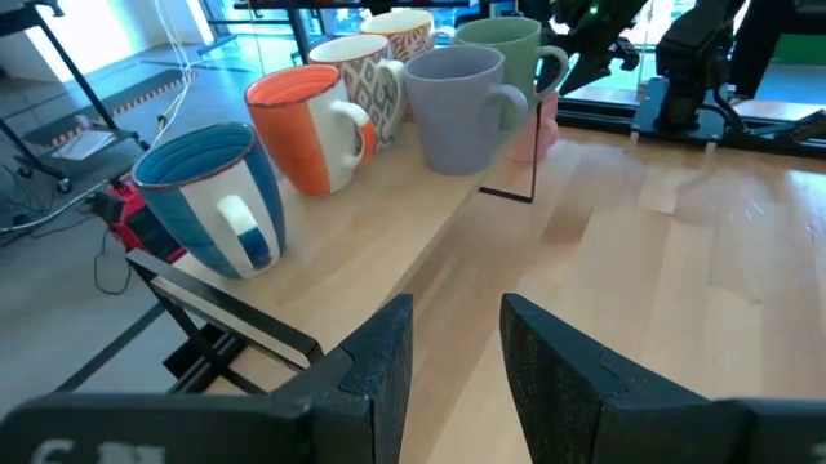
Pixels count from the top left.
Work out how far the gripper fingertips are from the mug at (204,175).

about 22 centimeters

